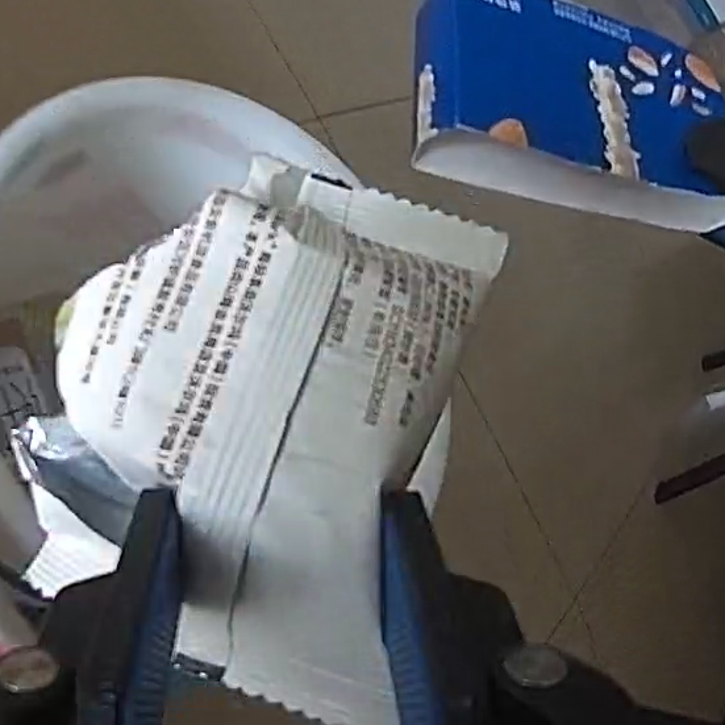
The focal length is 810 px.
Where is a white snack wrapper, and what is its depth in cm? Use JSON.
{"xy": [270, 362], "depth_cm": 12.4}
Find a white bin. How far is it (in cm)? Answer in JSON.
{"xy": [101, 166], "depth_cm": 28.7}
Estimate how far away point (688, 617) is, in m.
0.95
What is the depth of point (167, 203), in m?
0.32
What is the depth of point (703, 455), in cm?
112.8
